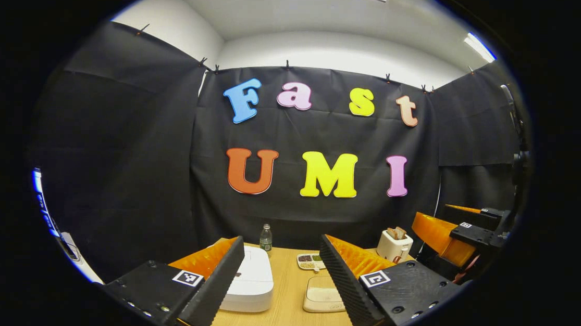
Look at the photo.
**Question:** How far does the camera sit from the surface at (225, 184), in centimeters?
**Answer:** 93.3 cm

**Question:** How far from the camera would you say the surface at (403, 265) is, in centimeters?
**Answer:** 6.0 cm

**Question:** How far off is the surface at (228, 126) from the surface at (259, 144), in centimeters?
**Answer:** 24.6 cm

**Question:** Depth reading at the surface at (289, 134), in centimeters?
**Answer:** 95.8 cm

